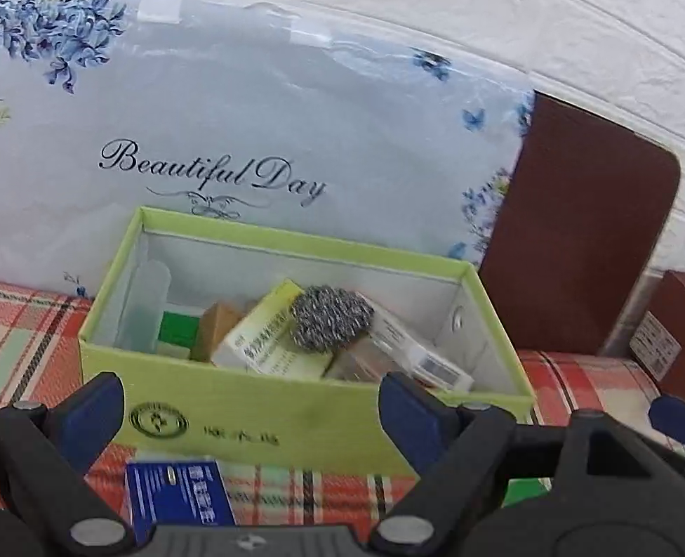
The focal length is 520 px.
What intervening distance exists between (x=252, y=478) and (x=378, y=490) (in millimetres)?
86

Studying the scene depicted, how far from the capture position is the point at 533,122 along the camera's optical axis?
15.71 inches

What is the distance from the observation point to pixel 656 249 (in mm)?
524

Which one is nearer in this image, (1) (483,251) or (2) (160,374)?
(2) (160,374)

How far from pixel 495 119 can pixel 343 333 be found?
207 mm

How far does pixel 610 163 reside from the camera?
1.415ft

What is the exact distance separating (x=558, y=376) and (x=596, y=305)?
0.307ft

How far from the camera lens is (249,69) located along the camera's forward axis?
0.34 meters

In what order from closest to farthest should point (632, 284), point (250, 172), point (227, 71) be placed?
point (227, 71) < point (250, 172) < point (632, 284)

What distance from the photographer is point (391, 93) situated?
36.8 cm

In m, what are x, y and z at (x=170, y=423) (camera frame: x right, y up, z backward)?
(-0.101, -0.088, -0.293)

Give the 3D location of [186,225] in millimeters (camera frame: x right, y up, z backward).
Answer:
(-121, 41, -392)

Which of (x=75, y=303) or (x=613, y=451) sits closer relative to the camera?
(x=613, y=451)

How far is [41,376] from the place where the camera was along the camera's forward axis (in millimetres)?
323

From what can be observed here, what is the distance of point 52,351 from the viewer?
346mm

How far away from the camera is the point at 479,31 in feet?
1.23

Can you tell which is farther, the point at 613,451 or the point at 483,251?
the point at 483,251

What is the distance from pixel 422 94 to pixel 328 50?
0.08m

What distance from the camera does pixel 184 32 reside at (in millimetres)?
320

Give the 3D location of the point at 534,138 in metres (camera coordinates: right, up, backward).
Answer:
(0.164, 0.113, -0.406)

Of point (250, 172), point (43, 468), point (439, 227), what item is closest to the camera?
point (43, 468)

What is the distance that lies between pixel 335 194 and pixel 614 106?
0.929 feet

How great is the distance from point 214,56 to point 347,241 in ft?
0.57
